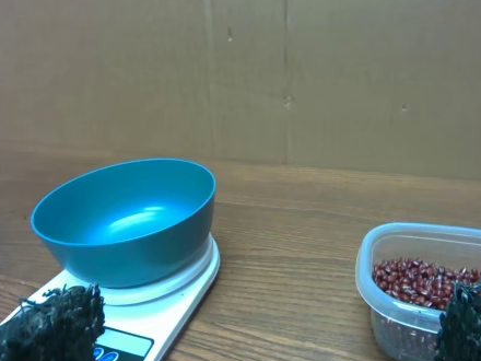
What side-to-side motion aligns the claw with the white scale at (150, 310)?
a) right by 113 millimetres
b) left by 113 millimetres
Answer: b) left by 113 millimetres
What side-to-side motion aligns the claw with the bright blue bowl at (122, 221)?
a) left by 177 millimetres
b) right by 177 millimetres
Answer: a) left by 177 millimetres
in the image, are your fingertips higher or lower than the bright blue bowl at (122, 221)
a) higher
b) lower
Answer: b) lower
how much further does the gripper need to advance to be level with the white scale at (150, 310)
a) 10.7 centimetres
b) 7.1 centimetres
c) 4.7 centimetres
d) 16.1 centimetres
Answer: d) 16.1 centimetres
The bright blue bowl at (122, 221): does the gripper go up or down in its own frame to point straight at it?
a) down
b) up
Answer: a) down
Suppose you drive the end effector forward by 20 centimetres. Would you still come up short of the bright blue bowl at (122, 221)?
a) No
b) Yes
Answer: b) Yes
